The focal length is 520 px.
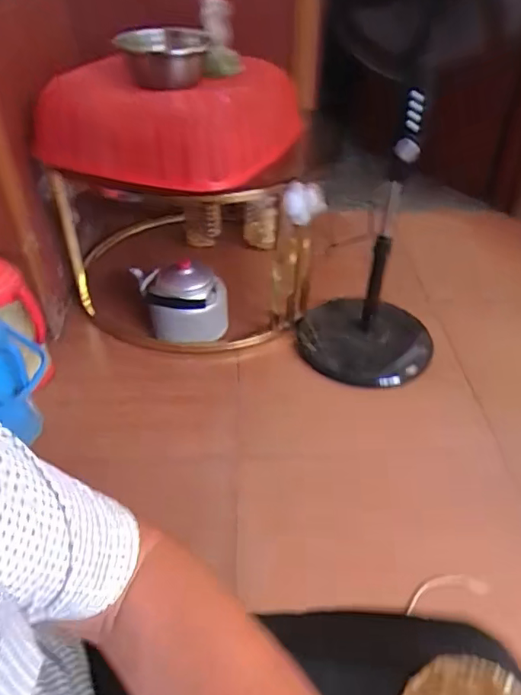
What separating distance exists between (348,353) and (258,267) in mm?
474

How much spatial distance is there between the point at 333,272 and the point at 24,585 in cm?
145.4

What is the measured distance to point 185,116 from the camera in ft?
3.703

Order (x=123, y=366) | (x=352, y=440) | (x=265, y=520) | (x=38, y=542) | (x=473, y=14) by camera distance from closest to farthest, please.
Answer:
(x=38, y=542), (x=473, y=14), (x=265, y=520), (x=352, y=440), (x=123, y=366)

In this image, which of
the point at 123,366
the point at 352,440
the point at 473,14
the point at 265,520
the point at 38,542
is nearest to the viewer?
the point at 38,542

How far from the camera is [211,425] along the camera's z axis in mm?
1207

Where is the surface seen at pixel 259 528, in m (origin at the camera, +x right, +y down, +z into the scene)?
(-0.002, 0.359, 1.040)

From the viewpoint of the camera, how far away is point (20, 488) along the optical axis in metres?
0.291

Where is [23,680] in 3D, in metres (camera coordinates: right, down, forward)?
(-0.134, 0.187, 0.295)

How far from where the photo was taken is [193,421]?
4.015ft

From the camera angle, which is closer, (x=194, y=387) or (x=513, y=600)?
(x=513, y=600)

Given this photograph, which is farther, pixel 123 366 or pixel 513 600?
pixel 123 366

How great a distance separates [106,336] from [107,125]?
53.6 cm

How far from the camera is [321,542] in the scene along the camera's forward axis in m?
1.022

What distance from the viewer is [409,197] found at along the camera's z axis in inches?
86.41

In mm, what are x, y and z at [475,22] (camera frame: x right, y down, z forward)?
(353, -533, 860)

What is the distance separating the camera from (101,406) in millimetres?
1268

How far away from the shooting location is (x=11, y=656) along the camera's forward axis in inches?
11.43

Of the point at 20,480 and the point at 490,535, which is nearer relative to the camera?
the point at 20,480

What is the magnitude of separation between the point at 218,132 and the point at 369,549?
93.2 cm

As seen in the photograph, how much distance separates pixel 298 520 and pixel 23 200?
91.7cm

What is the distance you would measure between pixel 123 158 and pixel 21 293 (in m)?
0.370

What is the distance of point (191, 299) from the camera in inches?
51.03
